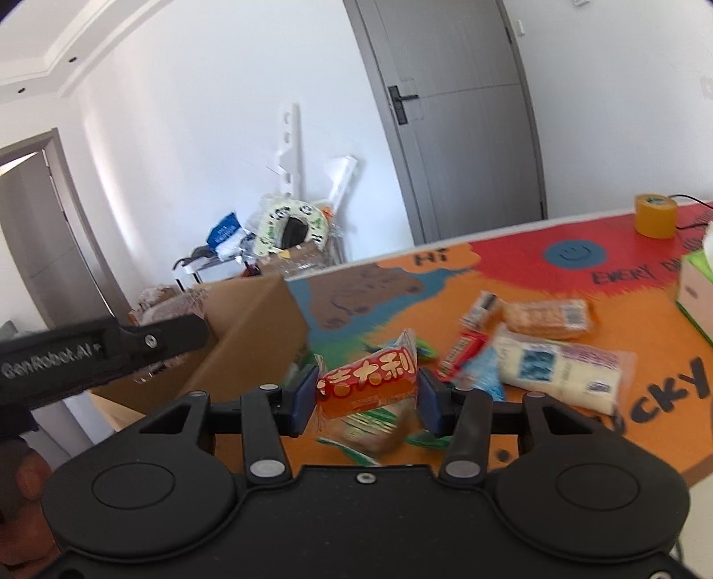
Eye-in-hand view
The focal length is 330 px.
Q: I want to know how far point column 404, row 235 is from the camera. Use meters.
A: 1.969 meters from the camera.
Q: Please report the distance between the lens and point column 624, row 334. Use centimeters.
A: Approximately 24.4 centimeters.
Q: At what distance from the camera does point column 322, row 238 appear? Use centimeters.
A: I'd estimate 169.8 centimeters.
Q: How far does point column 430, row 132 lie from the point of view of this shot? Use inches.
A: 65.0 inches from the camera.
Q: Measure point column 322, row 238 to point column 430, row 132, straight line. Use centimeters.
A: I get 83.4 centimeters.
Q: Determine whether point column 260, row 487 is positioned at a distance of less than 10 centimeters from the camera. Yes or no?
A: yes
